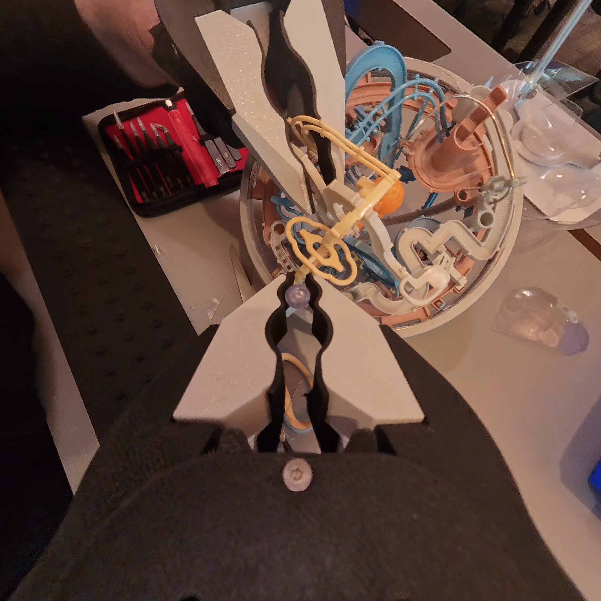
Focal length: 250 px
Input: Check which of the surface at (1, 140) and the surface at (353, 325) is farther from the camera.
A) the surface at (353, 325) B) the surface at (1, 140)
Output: B
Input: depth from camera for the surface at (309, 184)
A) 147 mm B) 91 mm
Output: A
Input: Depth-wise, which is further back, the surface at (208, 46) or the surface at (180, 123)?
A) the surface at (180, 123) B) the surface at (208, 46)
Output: A
